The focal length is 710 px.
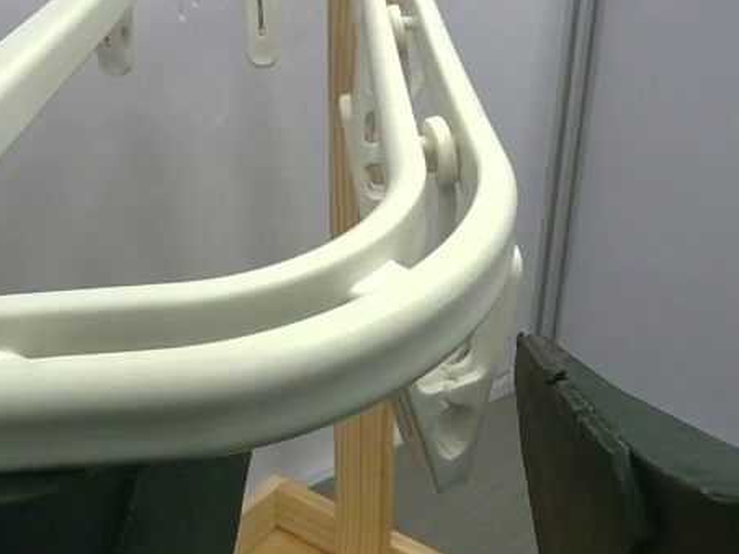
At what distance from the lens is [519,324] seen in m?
0.912

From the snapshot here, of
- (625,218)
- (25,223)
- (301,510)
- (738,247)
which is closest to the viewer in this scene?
(25,223)

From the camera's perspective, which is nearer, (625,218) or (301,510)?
(301,510)

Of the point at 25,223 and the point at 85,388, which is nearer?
the point at 85,388

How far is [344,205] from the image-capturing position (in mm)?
475

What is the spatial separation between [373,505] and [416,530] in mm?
138

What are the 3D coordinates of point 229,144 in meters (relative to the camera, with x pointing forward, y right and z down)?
(0.590, -0.115, -0.110)

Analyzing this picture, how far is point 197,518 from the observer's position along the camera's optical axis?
0.102 meters

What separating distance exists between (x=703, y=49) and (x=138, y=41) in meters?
0.534

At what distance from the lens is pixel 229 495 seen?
12.1cm

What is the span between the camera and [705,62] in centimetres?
68.6

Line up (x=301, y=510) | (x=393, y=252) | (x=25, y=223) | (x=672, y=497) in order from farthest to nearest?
(x=301, y=510) → (x=25, y=223) → (x=393, y=252) → (x=672, y=497)

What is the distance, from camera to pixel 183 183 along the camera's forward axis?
0.577 m

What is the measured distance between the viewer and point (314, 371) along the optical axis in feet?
0.239

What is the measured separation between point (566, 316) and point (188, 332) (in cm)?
86.2

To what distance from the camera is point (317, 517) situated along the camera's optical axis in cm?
62.7

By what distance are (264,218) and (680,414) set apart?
513 millimetres

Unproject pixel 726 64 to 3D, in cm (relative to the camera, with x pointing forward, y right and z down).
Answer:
(66.9, 35.0, -20.8)

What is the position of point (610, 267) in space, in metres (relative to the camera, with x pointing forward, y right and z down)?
(0.826, 0.287, -0.012)

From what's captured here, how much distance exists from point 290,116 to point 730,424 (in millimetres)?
554

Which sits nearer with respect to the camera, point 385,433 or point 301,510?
point 385,433

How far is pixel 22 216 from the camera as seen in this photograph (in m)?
0.512
